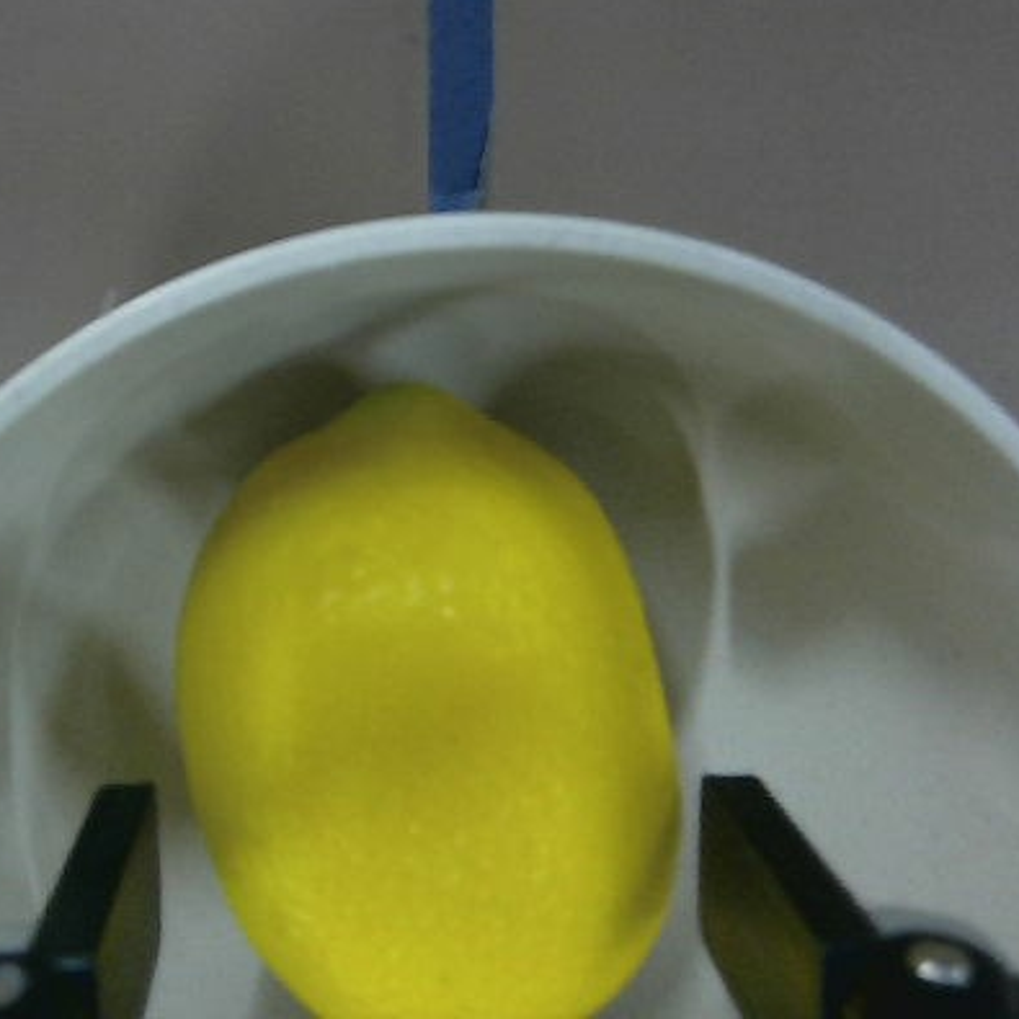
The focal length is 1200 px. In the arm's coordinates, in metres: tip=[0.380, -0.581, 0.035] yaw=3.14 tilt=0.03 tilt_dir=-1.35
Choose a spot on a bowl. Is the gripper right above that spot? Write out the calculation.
Bowl: pixel (901, 625)
Where the gripper would land: (423, 831)
Gap right in the picture ≈ 0.075 m
Gap up in the picture ≈ 0.019 m
Picture right, in the arm's axes = (cos(yaw), sin(yaw)) = (cos(3.14), sin(3.14)) = (-1.000, 0.002)
Picture up, in the arm's axes = (-sin(yaw), cos(yaw)) = (-0.002, -1.000)
Move = gap right × picture right + gap up × picture up = 0.075 × (-1.000, 0.002) + 0.019 × (-0.002, -1.000) = (-0.075, -0.019) m
New position = tip + move = (0.380, -0.581) + (-0.075, -0.019) = (0.305, -0.600) m
Distance to move = √((-0.075)² + (-0.019)²) = 0.077 m
Lined up (within 0.02 m)? 0.077 ≥ 0.02, so no
